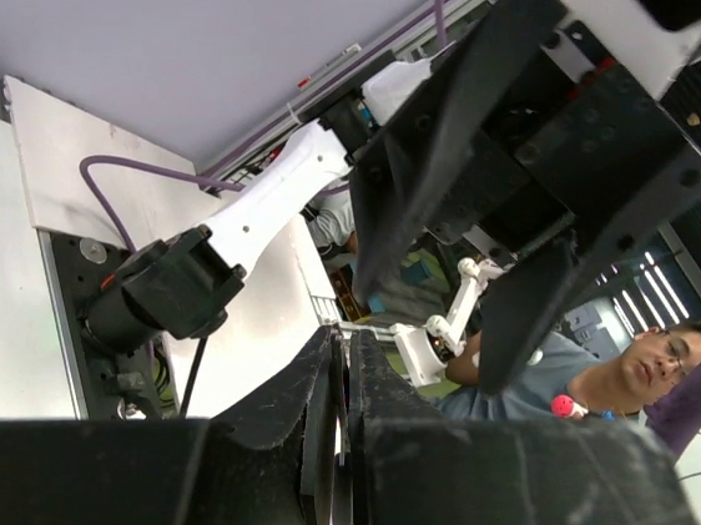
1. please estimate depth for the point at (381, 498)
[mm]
31
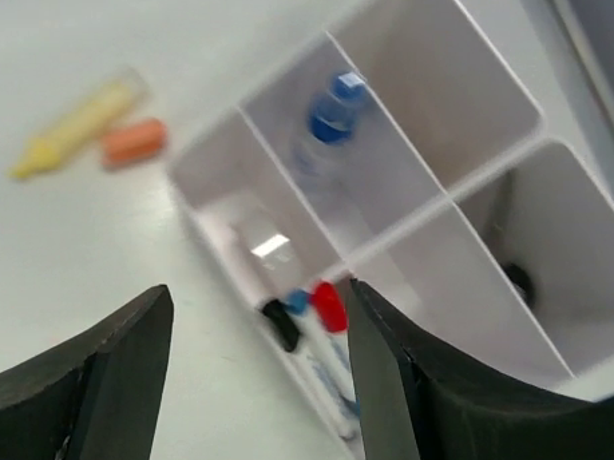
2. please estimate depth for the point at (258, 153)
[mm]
268
